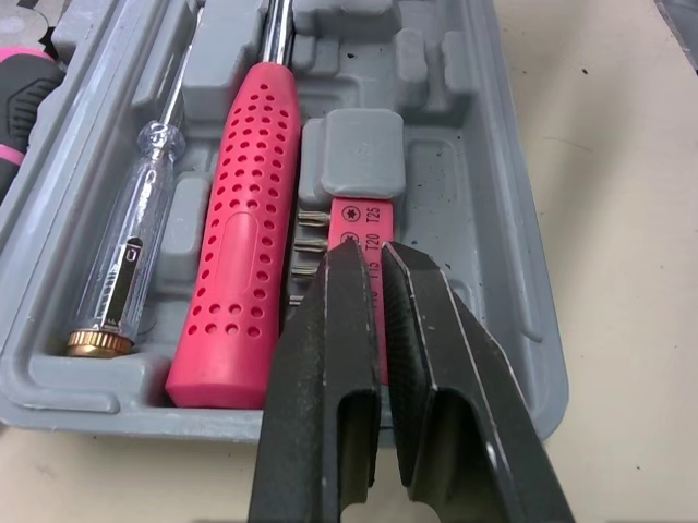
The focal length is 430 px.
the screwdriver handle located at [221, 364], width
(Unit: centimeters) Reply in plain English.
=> The width of the screwdriver handle located at [221, 364] is 2.0 centimeters.
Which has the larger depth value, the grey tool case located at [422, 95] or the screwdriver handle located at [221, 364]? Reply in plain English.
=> Comparing how far the grey tool case located at [422, 95] and the screwdriver handle located at [221, 364] are from the camera, the farther is the grey tool case.
